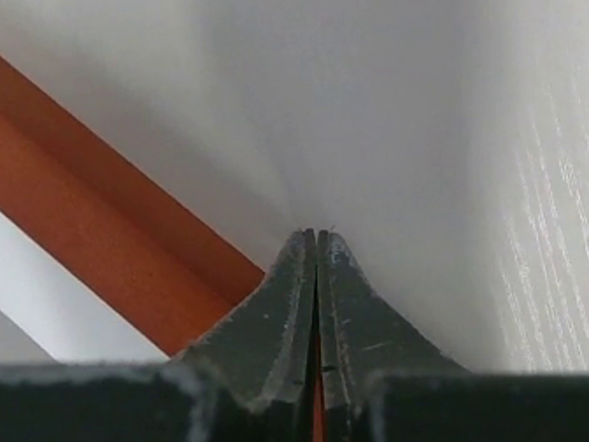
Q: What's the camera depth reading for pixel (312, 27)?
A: 0.162m or so.
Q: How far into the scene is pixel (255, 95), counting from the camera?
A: Approximately 0.172m.
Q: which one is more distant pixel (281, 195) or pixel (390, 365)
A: Looks like pixel (281, 195).
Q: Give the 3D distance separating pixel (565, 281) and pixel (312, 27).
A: I get 0.085m.
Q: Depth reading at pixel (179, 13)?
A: The depth is 0.174m.
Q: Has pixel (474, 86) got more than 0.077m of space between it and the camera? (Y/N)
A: Y.
